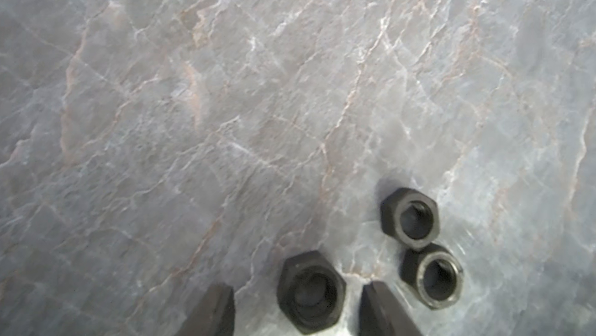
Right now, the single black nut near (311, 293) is 3.1 centimetres from the gripper tips.
